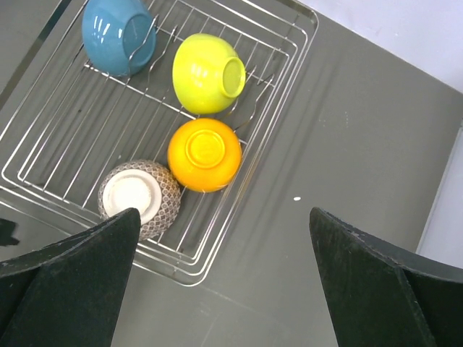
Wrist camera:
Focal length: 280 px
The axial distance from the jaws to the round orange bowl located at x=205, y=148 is 19.3 cm.
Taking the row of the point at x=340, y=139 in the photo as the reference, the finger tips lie below it.
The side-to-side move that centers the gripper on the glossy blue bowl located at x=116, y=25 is 14.2 cm to the left.
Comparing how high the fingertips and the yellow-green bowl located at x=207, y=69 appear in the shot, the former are lower.
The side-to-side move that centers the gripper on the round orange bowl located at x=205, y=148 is 3.1 cm to the left.
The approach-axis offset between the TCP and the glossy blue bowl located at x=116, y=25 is 29.8 cm.
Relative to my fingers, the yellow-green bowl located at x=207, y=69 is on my left.
